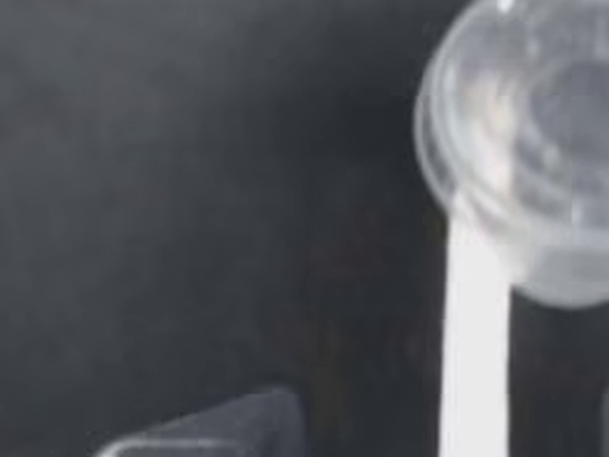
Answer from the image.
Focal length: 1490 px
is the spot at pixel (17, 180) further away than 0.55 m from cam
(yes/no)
No
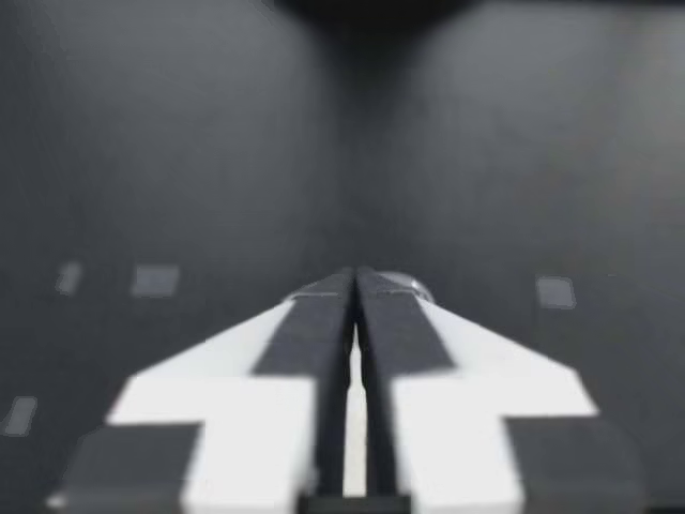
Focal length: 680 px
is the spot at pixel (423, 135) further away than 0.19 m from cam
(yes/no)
Yes
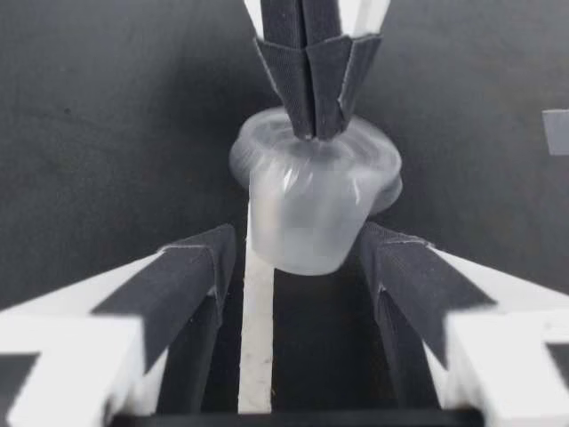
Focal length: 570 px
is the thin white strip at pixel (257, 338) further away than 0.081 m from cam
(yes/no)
Yes
